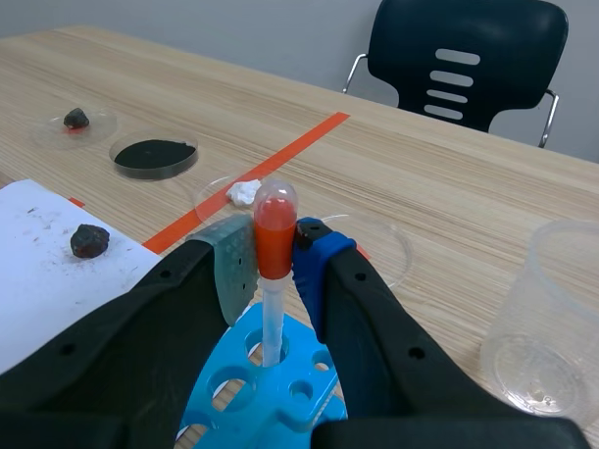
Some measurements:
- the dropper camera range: 11.3 cm.
